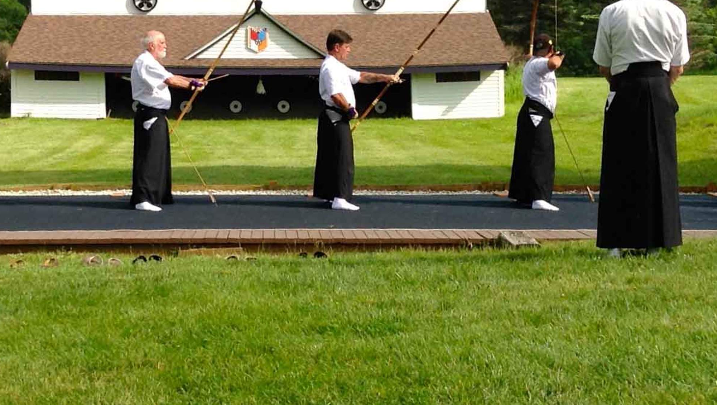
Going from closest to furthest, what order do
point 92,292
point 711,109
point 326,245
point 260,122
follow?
point 92,292
point 326,245
point 711,109
point 260,122

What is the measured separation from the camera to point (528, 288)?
7500 millimetres

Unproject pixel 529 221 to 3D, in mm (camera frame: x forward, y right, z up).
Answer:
(12710, 1747, -190)

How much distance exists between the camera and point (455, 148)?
29441 millimetres

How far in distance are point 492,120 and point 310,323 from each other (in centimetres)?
3511

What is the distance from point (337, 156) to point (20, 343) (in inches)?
302

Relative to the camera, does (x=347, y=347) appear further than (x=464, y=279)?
No

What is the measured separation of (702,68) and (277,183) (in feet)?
153

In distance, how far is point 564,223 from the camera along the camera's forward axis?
40.9 ft

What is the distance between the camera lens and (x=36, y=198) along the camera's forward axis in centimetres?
1536

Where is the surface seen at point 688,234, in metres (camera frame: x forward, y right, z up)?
(10.84, 2.85, -0.28)

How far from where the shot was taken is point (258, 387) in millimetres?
5588

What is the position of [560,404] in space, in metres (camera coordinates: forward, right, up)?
(5.16, 0.84, -0.84)

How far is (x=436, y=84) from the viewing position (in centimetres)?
4388

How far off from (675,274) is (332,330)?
2405 mm

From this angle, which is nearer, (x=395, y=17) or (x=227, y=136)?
(x=227, y=136)

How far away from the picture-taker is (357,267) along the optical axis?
8.78 m

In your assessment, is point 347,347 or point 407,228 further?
point 407,228

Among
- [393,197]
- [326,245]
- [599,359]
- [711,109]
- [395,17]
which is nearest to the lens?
[599,359]

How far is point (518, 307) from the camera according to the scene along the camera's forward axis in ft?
22.9

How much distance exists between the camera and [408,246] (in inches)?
409

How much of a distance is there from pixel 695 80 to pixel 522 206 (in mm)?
34525

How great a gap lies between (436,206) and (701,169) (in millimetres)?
9931
